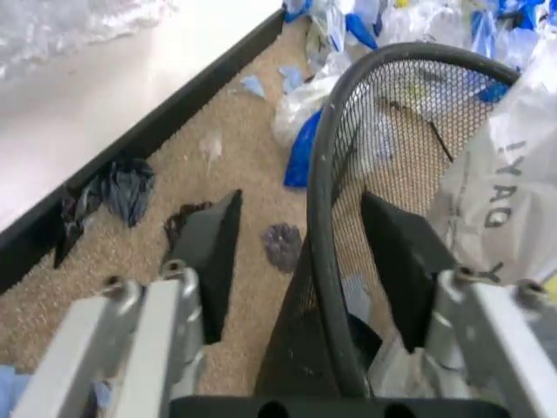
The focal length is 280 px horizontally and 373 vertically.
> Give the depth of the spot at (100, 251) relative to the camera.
323 millimetres
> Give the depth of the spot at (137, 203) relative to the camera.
357 millimetres
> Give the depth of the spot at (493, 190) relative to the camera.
194 millimetres
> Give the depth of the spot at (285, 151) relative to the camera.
498 millimetres
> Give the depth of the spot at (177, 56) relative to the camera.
374 millimetres
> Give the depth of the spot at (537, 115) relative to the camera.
184 millimetres
